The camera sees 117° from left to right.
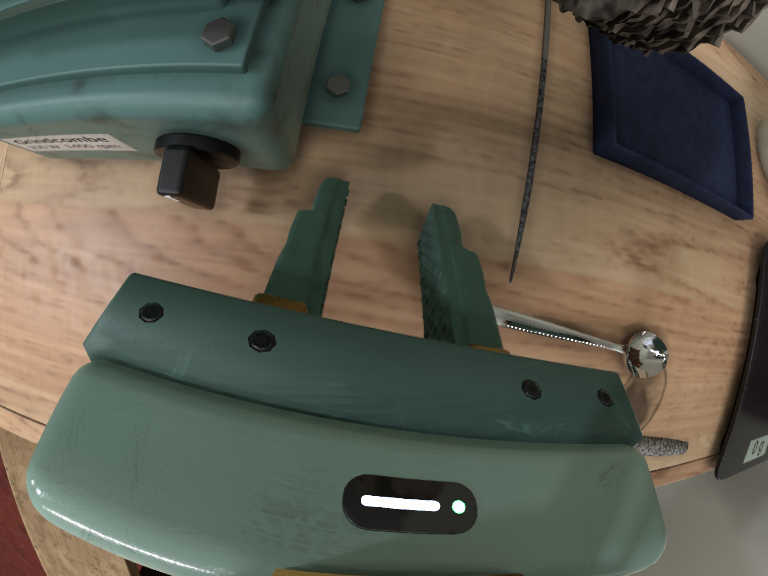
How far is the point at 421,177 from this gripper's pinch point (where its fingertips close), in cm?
3.7

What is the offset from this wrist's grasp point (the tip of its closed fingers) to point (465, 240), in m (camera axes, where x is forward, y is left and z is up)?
(0.029, -0.039, -0.007)

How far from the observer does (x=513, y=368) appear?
0.07 m

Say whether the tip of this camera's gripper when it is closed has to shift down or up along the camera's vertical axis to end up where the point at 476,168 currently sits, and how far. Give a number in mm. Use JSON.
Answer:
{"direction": "up", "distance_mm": 29}

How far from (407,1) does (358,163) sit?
0.336 feet

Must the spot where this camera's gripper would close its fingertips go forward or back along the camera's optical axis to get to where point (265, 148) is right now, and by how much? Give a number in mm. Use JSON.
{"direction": "back", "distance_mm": 26}

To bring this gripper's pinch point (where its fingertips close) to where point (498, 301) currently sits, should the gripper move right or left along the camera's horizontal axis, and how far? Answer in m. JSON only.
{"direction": "right", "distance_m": 0.057}

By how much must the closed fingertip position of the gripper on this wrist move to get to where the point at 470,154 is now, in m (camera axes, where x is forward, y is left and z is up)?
(0.026, -0.043, 0.036)

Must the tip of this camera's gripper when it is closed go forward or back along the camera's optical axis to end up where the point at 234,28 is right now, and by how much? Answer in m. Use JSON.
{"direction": "back", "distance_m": 0.070}

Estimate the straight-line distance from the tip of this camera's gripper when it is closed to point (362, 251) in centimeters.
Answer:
2.8

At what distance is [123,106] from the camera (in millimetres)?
87

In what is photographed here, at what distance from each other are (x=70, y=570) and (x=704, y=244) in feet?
3.70

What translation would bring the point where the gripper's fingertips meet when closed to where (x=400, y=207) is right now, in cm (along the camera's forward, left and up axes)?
(2.4, -0.7, 0.7)

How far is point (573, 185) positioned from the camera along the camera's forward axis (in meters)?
0.18

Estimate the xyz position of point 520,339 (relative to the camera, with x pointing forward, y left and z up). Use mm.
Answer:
(186, -71, -27)

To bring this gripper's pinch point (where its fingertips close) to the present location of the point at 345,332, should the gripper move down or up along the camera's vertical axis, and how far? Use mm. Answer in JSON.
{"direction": "down", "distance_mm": 38}

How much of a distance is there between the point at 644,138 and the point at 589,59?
0.06 meters

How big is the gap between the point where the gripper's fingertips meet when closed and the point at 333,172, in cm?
3.8

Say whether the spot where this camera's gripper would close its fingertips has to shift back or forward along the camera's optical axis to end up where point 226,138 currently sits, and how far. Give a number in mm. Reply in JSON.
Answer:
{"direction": "back", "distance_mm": 37}

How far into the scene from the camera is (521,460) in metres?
0.05
